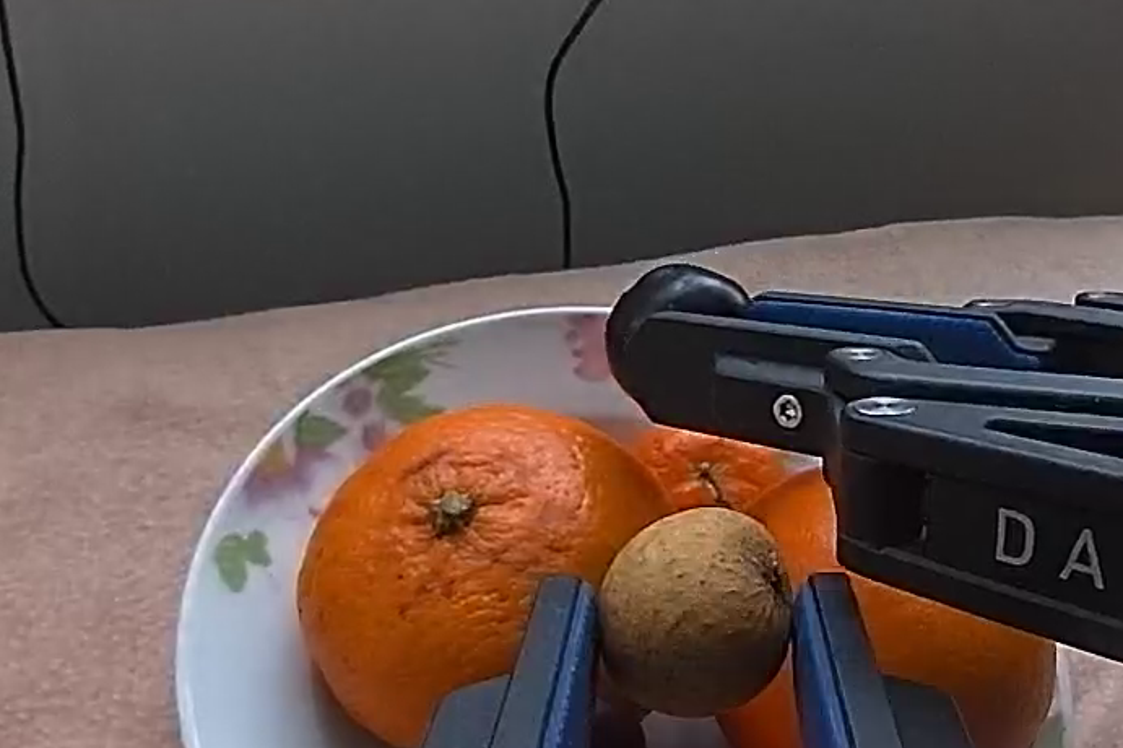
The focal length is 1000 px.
### Looking from the camera, where would a wedge on the big orange located at (431, 553) stop it from drifting sideways into the brown fruit located at (693, 604), left or right?
right

### If the image is given a quarter turn counterclockwise, would the big orange located at (431, 553) end up below or above the brown fruit located at (693, 604)?
below

### The plate located at (268, 743) would end up on which side, right or left, if the picture were turned through 180°?
right

### In a per-half count of items, which half's total, right or left, does the plate located at (268, 743) not add to?
right

